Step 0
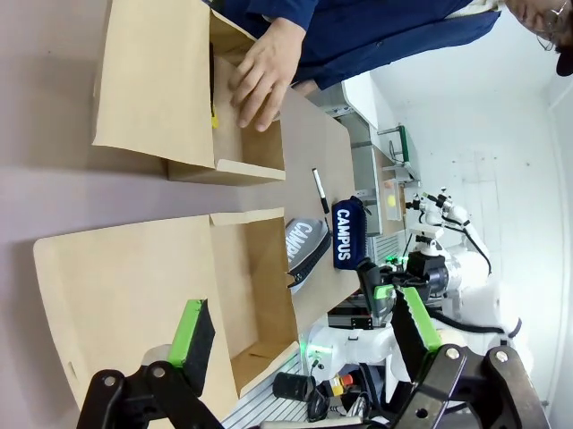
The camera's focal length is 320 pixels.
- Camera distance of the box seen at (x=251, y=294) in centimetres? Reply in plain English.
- About 57 cm.
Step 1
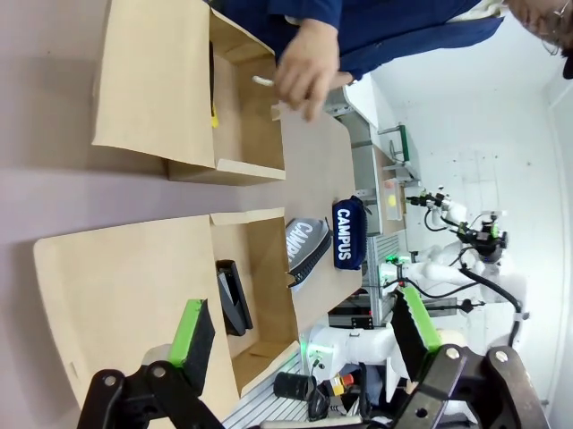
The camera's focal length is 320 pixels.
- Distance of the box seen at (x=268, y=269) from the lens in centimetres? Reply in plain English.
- Somewhere near 55 cm.
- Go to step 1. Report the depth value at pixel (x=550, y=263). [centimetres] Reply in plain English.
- I'd estimate 252 cm.
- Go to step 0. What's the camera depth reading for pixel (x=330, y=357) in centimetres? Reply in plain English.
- I'd say 99 cm.
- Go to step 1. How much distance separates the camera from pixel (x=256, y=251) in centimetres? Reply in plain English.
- That's 56 cm.
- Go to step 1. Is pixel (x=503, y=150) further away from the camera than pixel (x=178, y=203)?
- Yes.
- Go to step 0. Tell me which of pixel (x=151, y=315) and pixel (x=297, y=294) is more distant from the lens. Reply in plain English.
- Pixel (x=297, y=294) is the farther one.
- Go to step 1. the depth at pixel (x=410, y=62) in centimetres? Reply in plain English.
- Somewhere near 258 cm.
